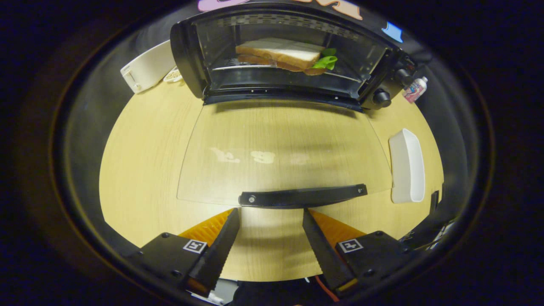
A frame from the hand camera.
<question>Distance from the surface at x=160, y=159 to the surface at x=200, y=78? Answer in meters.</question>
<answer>0.157</answer>
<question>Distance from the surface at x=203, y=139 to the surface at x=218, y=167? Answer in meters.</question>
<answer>0.058</answer>
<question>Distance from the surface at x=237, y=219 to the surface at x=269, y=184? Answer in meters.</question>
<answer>0.062</answer>
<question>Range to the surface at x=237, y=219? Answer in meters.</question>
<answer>0.137</answer>
